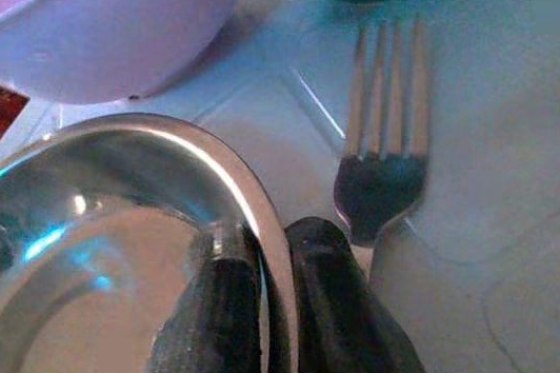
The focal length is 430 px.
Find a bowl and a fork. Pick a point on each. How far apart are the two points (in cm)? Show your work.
Bowl: at (62, 35), depth ≈ 13.6 cm
Fork: at (381, 177), depth ≈ 11.0 cm
Gap across the image ≈ 10.4 cm
Depth gap = 13.6 - 11.0 = 2.6 cm
Total distance = √(gap across the image² + depth gap²) = √(10.4² + 2.6²) = 10.7 cm
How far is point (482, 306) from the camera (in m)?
0.088
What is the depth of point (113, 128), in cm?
14.2
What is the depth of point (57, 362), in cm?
13.8
